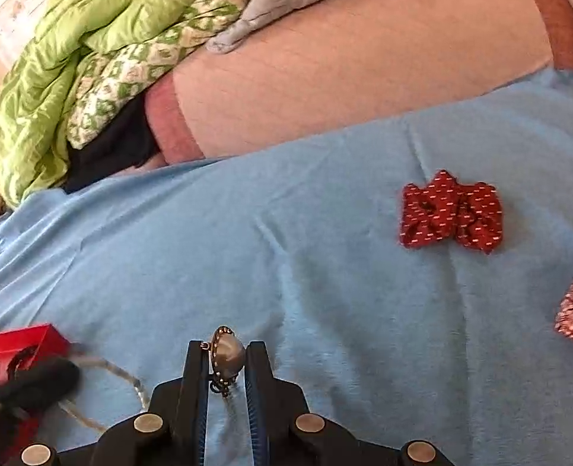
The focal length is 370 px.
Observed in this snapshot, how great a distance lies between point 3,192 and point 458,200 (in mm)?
908

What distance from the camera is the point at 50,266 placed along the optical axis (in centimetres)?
48.5

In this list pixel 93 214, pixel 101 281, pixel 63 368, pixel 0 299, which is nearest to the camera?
pixel 63 368

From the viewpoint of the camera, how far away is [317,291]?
0.293 m

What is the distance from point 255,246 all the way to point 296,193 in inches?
3.49

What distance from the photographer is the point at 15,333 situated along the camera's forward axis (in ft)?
1.083

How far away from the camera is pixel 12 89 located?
2.027 feet

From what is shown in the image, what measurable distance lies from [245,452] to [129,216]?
1.375 ft

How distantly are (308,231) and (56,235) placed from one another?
46.1cm

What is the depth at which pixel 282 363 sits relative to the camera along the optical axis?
0.250 m

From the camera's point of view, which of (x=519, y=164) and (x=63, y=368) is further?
(x=519, y=164)

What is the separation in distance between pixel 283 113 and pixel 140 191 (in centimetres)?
27.2

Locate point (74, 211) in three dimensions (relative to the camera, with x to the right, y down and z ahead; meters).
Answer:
(-0.374, -0.044, 0.568)

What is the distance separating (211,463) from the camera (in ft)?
0.654

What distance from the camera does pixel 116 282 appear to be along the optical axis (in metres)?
0.400

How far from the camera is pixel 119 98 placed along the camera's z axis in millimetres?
585

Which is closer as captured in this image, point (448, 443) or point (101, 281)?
point (448, 443)

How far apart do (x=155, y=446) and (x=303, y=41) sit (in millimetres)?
551

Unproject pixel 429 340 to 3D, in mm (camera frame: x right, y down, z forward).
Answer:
(99, 69, 224)

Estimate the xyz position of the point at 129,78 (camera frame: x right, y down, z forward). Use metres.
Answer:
(-0.265, -0.281, 0.559)

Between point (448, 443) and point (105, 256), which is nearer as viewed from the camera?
point (448, 443)

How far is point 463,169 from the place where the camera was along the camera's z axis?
34.6 centimetres

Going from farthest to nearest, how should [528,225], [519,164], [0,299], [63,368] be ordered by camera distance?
[0,299], [519,164], [528,225], [63,368]
